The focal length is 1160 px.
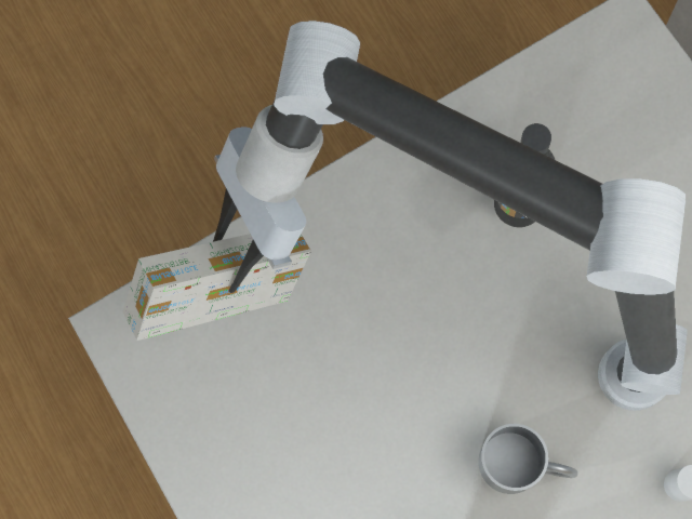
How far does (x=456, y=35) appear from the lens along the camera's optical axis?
2.11 metres

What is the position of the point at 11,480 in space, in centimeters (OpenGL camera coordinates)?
(-56.6, -37.4, -196.5)

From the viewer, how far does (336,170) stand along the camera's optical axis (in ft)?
4.67

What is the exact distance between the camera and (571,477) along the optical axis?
1.27 metres

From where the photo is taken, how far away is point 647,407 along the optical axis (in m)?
1.30

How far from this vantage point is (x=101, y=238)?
6.756ft

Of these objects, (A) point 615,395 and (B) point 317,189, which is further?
(B) point 317,189

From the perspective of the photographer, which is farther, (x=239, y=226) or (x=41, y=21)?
(x=41, y=21)

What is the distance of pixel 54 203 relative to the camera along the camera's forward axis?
6.827ft

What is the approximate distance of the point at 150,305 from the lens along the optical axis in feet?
3.72

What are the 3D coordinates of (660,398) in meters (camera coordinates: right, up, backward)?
(0.351, -0.155, -1.297)

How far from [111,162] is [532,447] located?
3.513 ft

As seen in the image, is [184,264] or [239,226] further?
[239,226]

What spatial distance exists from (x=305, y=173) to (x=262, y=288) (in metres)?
0.22

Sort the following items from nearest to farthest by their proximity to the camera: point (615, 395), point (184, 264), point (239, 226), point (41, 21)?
point (184, 264) < point (615, 395) < point (239, 226) < point (41, 21)

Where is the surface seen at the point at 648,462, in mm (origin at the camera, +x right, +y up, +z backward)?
(342, -230, -1313)

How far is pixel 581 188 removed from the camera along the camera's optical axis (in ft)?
2.67

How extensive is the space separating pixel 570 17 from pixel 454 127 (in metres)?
1.32

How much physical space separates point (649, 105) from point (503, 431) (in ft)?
1.45

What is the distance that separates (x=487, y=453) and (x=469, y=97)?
436 millimetres

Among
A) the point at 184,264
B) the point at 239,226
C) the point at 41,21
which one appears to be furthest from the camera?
the point at 41,21

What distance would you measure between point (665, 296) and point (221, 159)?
1.430ft

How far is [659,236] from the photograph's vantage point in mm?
781
